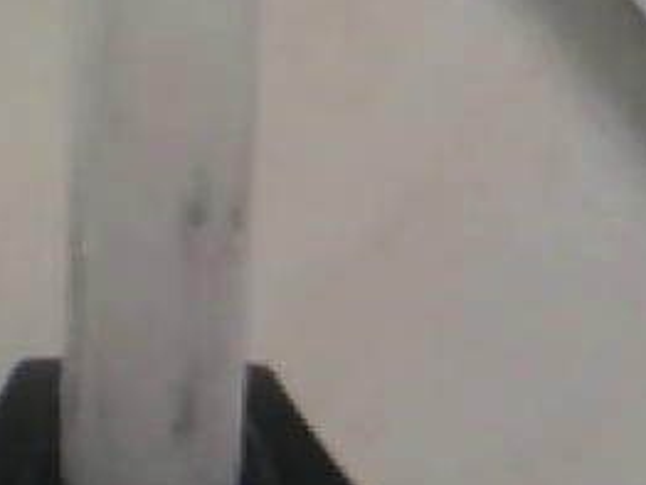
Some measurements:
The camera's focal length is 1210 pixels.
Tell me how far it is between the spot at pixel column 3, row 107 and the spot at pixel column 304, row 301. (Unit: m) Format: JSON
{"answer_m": 0.080}
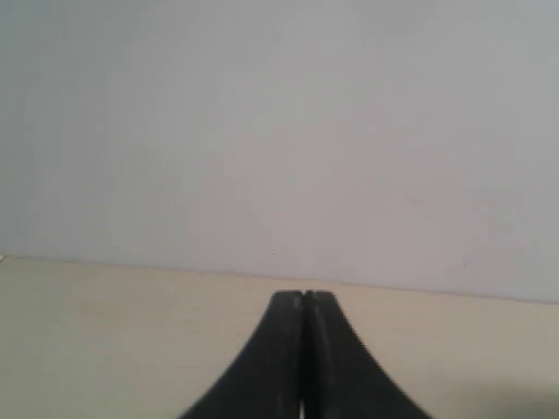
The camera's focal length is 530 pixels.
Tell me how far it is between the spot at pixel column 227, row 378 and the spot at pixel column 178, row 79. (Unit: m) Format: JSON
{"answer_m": 0.576}
